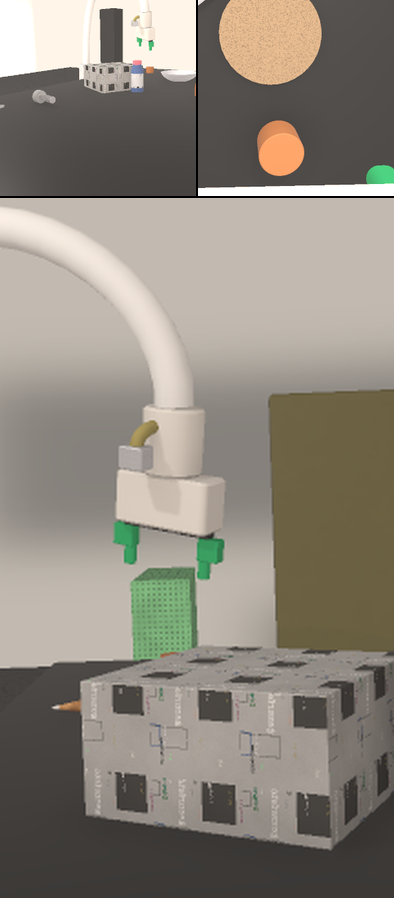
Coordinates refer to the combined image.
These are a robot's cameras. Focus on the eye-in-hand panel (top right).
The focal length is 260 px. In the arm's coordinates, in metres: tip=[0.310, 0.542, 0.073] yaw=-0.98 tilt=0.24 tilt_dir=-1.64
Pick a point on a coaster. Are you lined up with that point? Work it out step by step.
Coaster: pixel (270, 32)
Where the gripper would land: (260, 98)
Offset right in the picture ≈ 0.012 m
Offset up in the picture ≈ 0.058 m
Picture right, in the arm's axes = (cos(yaw), sin(yaw)) = (cos(-0.98), sin(-0.98)) = (0.557, -0.830)
Picture up, in the arm's axes = (-sin(yaw), cos(yaw)) = (0.830, 0.557)
Move = offset right × picture right + offset up × picture up = 0.012 × (0.557, -0.830) + 0.058 × (0.830, 0.557) = (0.055, 0.022) m
Goal = tip + move = (0.310, 0.542) + (0.055, 0.022) = (0.365, 0.564) m
Distance to move = √(0.055² + 0.022²) = 0.059 m
Lined up (within 0.02 m)? 0.059 ≥ 0.02, so no
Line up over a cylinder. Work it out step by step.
Cylinder: pixel (280, 148)
Where the gripper would land: (260, 98)
Offset right in the picture ≈ 0.013 m
Offset up in the picture ≈ -0.035 m
Picture right, in the arm's axes = (cos(yaw), sin(yaw)) = (cos(-0.98), sin(-0.98)) = (0.557, -0.830)
Picture up, in the arm's axes = (-sin(yaw), cos(yaw)) = (0.830, 0.557)
Move = offset right × picture right + offset up × picture up = 0.013 × (0.557, -0.830) + (-0.035) × (0.830, 0.557) = (-0.022, -0.030) m
Goal = tip + move = (0.310, 0.542) + (-0.022, -0.030) = (0.288, 0.512) m
Distance to move = √((-0.022)² + (-0.030)²) = 0.037 m
Already lined up (within 0.02 m)? 0.037 ≥ 0.02, so no
